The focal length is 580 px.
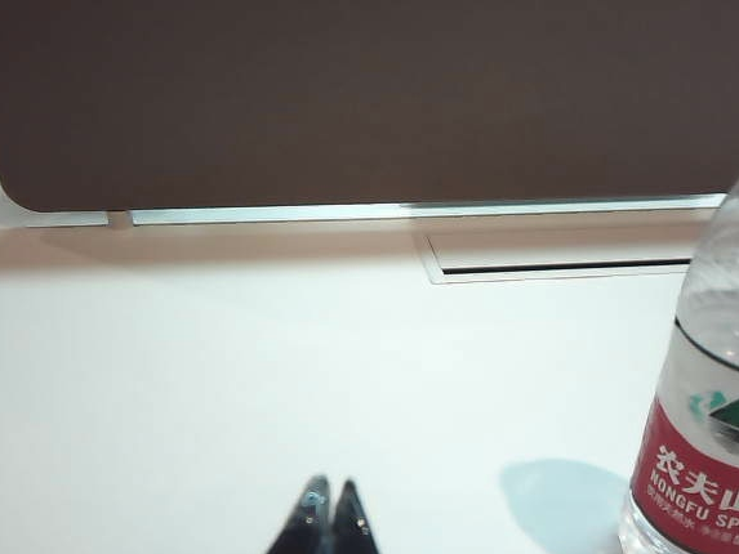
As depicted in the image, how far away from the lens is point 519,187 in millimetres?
649

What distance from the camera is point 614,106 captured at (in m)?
0.603

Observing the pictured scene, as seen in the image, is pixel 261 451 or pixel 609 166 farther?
pixel 609 166

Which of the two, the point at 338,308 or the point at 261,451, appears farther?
the point at 338,308

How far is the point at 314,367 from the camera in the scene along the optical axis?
1.366 ft

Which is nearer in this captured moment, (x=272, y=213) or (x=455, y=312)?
(x=455, y=312)

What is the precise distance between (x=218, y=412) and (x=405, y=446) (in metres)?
0.121

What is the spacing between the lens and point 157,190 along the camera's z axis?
0.615m

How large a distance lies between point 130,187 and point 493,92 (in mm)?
382

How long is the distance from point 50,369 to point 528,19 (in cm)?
49.9

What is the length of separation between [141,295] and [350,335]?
0.624 ft

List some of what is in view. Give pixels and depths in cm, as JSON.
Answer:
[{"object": "bottle", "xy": [729, 397], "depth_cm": 20.6}]

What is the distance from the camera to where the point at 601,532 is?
293 millimetres

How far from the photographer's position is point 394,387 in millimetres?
396

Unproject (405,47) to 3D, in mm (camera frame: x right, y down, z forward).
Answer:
(34, -219, 553)

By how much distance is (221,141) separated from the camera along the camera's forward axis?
0.591 m

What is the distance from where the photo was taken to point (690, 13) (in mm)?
556

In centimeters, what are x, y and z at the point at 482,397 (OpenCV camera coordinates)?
(7.5, 8.0, 38.5)
